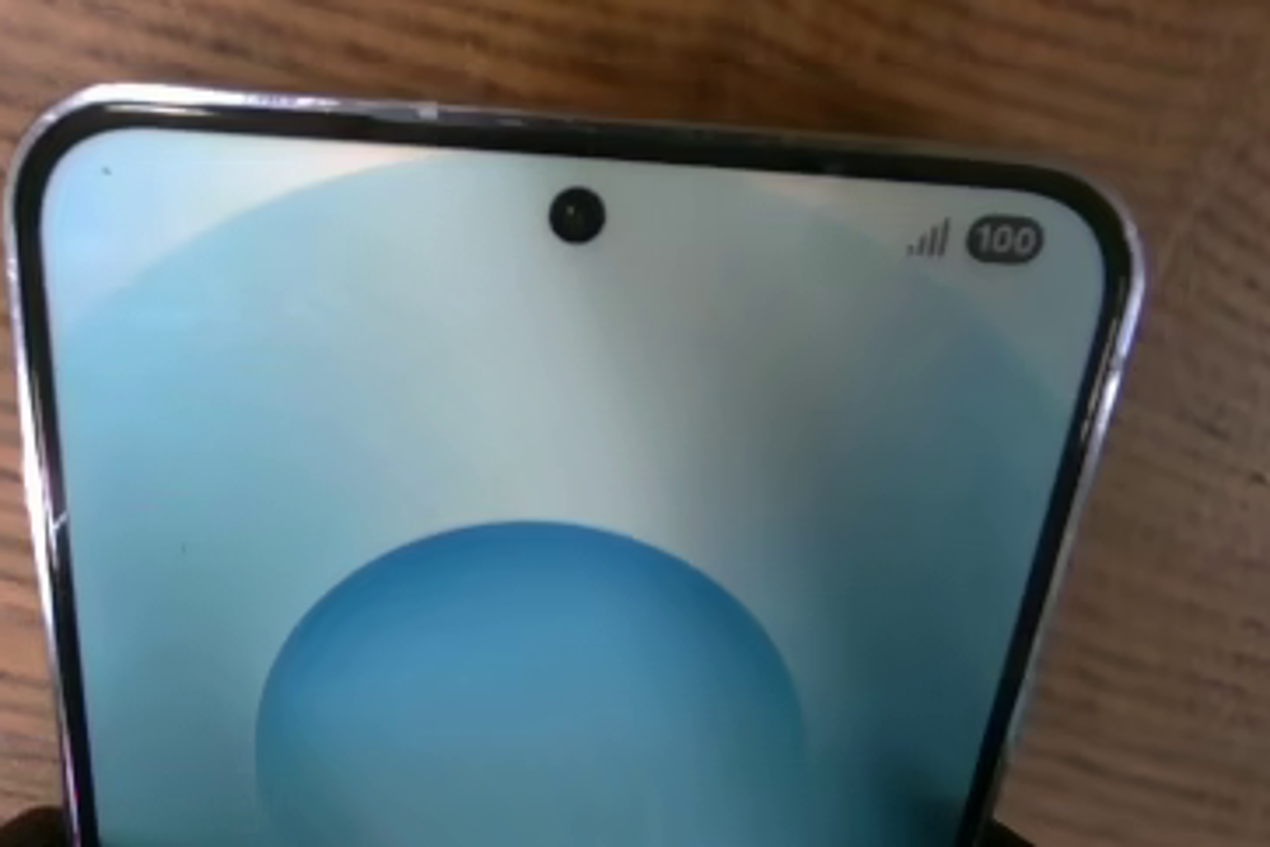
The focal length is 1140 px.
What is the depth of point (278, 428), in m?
0.073
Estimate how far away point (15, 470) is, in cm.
8.6
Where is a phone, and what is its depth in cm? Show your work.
Location: (565, 421)
Edges: (43, 593), (1051, 593)
Span in the image = 1051 − 43 = 1008 px
True span ≈ 6.9 cm
Depth = focal length × true span ÷ span in the image = 1140 × 6.9 ÷ 1008 = 7.8 cm
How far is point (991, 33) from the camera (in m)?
0.078
